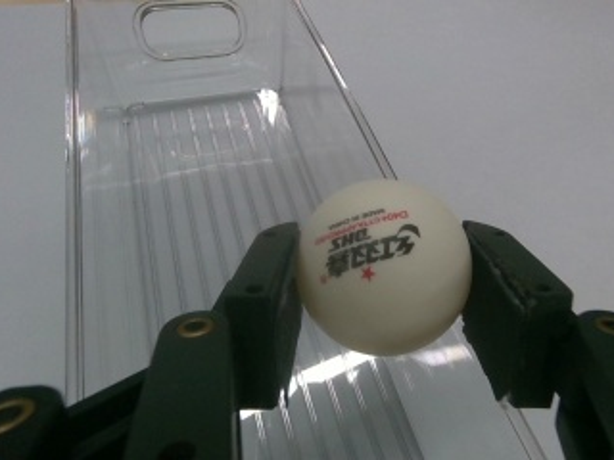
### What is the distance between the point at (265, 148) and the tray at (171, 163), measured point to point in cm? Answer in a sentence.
Measured in 3D, the distance from the point at (265, 148) to the tray at (171, 163) is 5.2 cm.

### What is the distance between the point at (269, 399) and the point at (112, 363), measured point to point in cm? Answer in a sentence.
Measured in 3D, the distance from the point at (269, 399) to the point at (112, 363) is 12.4 cm.

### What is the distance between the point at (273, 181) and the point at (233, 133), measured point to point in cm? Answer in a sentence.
Measured in 3D, the distance from the point at (273, 181) to the point at (233, 133) is 4.2 cm.

